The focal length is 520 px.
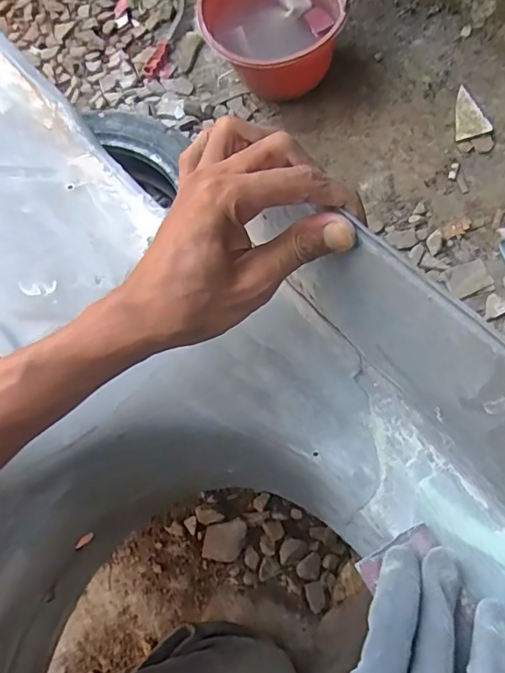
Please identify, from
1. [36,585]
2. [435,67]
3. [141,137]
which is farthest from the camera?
[435,67]

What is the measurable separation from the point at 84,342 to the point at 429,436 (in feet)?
0.763

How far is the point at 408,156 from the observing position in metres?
0.857

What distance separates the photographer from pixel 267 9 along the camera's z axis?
0.894 metres

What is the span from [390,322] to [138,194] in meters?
0.265

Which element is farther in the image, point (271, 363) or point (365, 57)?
point (365, 57)

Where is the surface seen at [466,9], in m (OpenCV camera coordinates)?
(0.363, -0.555, 0.854)

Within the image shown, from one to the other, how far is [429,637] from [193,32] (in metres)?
1.048

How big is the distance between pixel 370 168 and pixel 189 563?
662mm

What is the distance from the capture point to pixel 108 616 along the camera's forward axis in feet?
2.181

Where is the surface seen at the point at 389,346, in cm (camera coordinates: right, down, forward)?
(8.8, 0.6, 33.5)

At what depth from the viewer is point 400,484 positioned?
0.358m

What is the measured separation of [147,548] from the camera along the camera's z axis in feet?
2.283

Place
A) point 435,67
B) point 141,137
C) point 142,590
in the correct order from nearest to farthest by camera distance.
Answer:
point 142,590
point 141,137
point 435,67

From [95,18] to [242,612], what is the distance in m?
1.112

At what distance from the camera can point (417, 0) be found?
0.910 m

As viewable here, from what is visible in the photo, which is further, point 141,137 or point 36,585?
point 141,137

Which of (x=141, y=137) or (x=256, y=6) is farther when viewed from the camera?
(x=256, y=6)

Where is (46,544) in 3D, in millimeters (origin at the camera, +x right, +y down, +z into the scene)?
(-146, 147, 383)

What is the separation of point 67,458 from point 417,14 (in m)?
0.962

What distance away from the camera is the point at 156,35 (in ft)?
3.403

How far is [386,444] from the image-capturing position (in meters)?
0.366

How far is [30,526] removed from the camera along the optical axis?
357 mm
